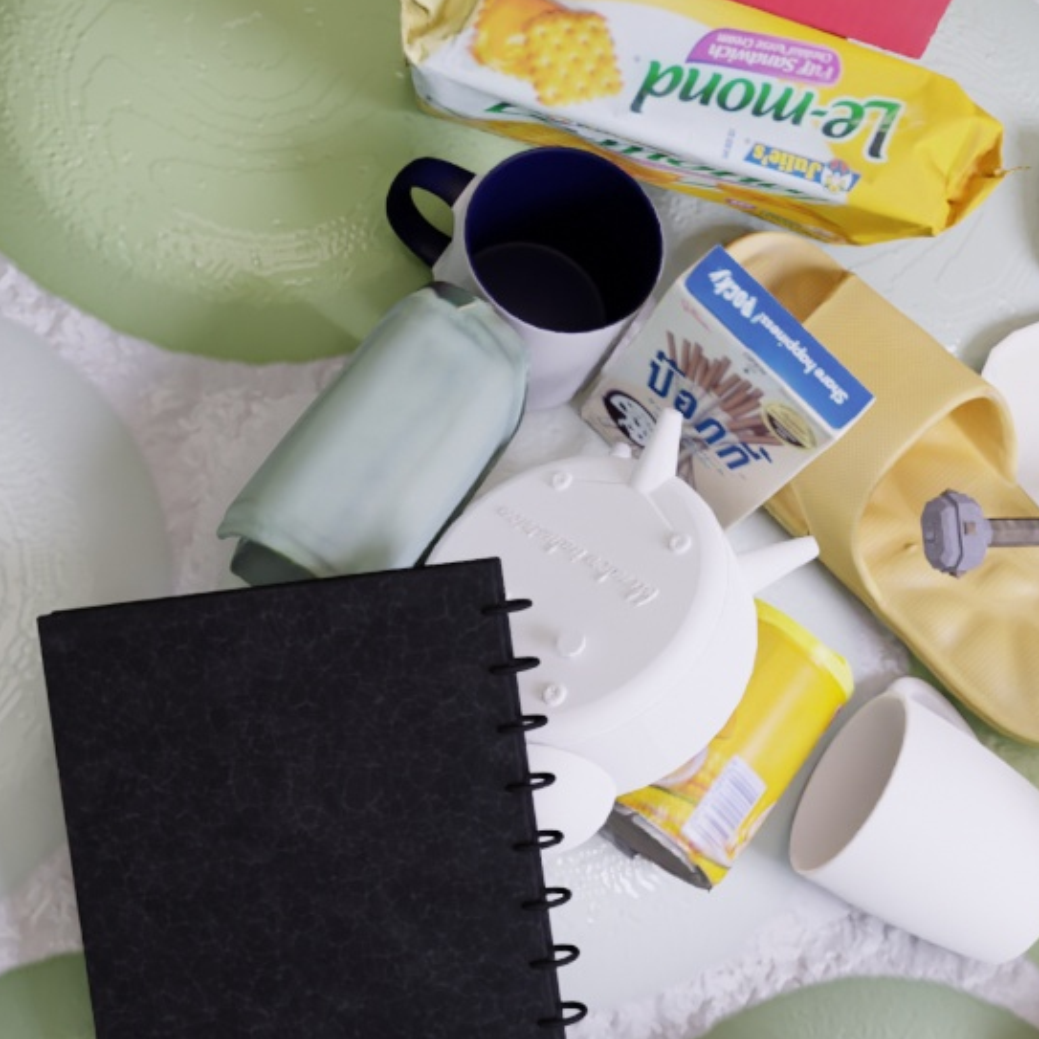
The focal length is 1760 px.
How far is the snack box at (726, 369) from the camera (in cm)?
68.8
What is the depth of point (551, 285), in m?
0.672
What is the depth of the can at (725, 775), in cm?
69.1
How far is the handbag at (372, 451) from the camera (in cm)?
66.9
